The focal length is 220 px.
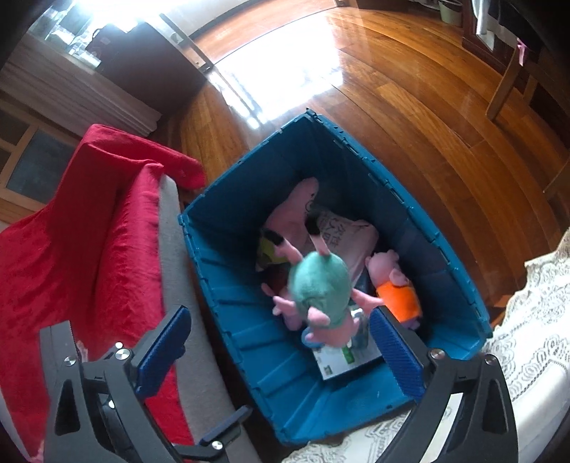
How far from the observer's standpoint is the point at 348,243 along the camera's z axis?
50.1cm

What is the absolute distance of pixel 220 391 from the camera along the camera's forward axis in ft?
1.24

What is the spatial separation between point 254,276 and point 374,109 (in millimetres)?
746

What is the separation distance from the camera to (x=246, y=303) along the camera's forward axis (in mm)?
477

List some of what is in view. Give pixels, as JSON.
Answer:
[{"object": "red throw", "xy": [82, 228]}]

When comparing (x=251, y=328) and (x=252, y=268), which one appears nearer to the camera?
(x=251, y=328)

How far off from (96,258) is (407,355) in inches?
25.90

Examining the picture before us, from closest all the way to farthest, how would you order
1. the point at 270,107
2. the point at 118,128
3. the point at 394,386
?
1. the point at 394,386
2. the point at 270,107
3. the point at 118,128

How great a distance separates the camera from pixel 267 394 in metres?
0.33

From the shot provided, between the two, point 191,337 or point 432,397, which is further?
point 191,337

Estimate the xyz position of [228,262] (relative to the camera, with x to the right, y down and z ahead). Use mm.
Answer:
(-127, 46, 521)

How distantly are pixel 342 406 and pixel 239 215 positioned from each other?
520 millimetres

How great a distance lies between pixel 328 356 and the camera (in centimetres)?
44.9

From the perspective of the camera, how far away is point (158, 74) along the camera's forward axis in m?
1.01

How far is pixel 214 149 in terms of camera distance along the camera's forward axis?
965 millimetres

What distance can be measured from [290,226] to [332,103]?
24.61 inches

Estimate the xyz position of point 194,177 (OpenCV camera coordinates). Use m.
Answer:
(-0.348, -0.265, 0.810)

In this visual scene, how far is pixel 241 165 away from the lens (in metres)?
0.47
